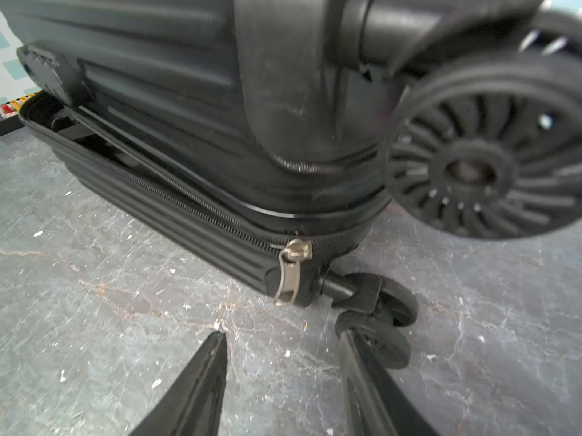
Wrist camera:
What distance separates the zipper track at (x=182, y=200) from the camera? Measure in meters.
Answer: It's about 0.160 m away.
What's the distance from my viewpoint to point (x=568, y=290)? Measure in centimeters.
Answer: Depth: 23.6 cm.
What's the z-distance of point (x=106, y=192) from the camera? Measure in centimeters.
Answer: Point (x=106, y=192) sits about 25.2 cm away.
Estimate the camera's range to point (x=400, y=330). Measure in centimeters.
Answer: I'd estimate 21.3 cm.
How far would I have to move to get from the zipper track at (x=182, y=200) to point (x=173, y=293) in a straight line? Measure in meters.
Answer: Estimated: 0.113 m.
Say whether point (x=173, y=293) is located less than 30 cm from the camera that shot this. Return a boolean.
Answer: true
